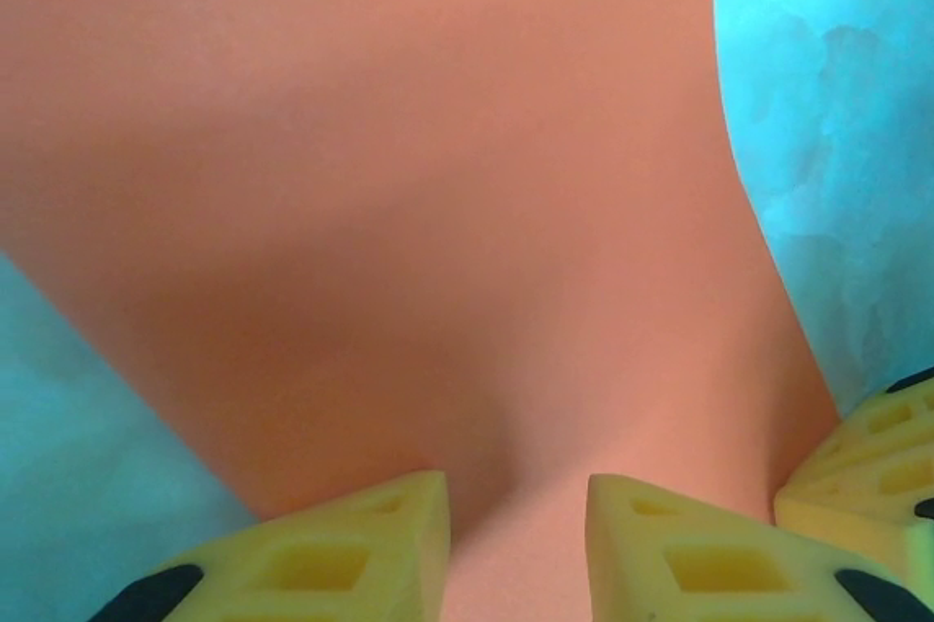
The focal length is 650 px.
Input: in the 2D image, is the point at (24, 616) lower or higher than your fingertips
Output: lower
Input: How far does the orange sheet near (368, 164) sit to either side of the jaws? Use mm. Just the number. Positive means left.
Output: 20
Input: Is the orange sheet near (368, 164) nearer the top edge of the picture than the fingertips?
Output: yes
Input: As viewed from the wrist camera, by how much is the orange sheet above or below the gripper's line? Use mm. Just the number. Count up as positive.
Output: 47
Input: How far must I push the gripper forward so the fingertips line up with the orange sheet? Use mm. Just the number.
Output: 12
